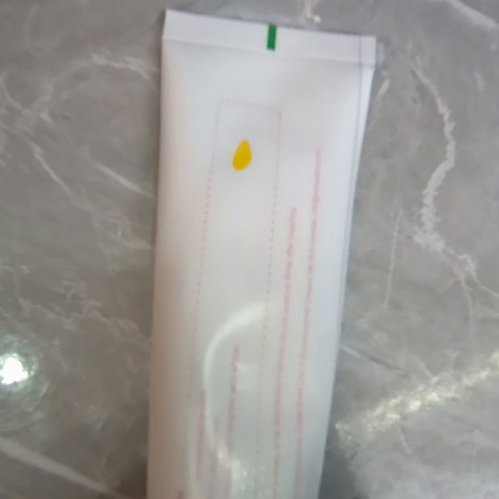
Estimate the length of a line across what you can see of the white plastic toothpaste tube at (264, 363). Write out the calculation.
True size ≈ 4.2 cm
Edges: (151, 349), (334, 373)
Size in pixels = √((334 - 151)² + (373 - 349)²) = 185 px
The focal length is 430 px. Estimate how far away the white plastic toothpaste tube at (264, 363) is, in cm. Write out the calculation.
Distance = focal length × true size / size in pixels = 430 × 4.2 / 185 = 9.8 cm
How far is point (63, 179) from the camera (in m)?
0.100
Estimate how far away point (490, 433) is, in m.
0.108
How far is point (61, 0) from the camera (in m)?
0.100
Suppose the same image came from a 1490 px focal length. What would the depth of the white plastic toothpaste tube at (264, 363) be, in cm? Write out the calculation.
Distance = focal length × true size / size in pixels = 1490 × 4.2 / 185 = 33.8 cm
